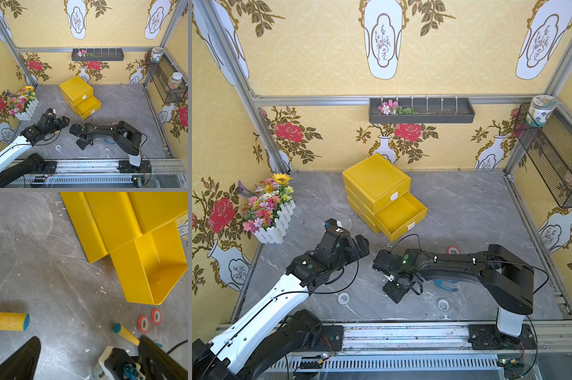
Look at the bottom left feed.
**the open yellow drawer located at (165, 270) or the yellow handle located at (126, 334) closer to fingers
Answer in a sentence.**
Pretty sure it's the yellow handle.

